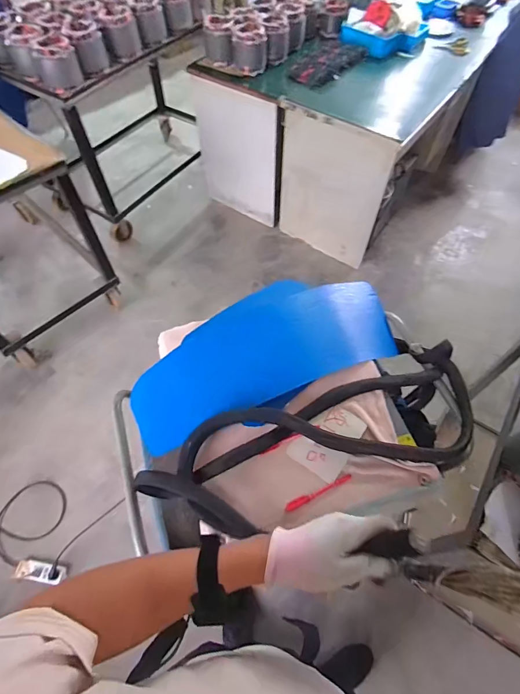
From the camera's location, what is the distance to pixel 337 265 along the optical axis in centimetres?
239.8

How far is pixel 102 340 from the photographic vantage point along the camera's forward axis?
2073 millimetres

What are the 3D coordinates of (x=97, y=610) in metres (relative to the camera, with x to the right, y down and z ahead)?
(-0.156, 0.254, 0.357)

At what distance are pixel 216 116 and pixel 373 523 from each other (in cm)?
251.0

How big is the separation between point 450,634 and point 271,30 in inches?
108.07

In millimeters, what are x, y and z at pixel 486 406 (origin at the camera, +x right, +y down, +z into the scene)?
(1131, 297, 1857)

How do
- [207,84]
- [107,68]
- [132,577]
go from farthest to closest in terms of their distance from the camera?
[207,84] > [107,68] > [132,577]

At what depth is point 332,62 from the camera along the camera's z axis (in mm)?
1959

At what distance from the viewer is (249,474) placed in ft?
2.34

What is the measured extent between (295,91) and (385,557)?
99.98 inches

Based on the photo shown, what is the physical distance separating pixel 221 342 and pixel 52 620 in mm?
614

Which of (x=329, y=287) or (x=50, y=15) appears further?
(x=50, y=15)

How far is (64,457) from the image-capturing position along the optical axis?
5.372ft

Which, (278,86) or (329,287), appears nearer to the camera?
(329,287)

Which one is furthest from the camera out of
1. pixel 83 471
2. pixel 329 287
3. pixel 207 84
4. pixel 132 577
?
pixel 207 84

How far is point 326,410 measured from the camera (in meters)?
0.79

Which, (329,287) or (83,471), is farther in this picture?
(83,471)

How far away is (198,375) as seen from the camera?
864 mm

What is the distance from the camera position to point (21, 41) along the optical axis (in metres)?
1.57

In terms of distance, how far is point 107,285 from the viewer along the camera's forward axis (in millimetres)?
1945

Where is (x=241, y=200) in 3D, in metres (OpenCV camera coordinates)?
(-0.133, -1.034, 2.625)

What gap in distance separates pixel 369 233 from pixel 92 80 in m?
1.61

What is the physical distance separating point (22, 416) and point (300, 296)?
1.57 metres
